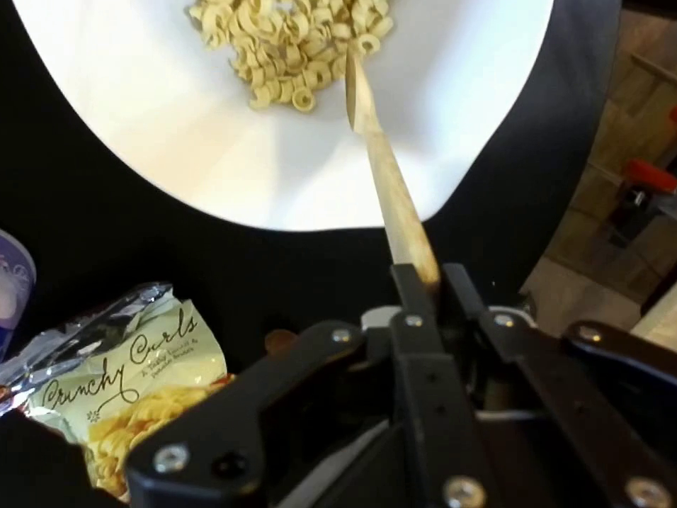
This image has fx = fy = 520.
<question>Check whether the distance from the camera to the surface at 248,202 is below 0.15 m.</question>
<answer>No</answer>
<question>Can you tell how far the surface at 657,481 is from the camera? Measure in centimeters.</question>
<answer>7.4 cm</answer>
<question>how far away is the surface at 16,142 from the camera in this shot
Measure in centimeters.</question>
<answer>43.4 cm</answer>
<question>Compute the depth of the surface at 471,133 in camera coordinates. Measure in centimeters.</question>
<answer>34.7 cm</answer>
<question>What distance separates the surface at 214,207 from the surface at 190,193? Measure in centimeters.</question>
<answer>1.7 cm</answer>
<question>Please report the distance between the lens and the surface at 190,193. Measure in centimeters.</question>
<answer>32.4 cm</answer>
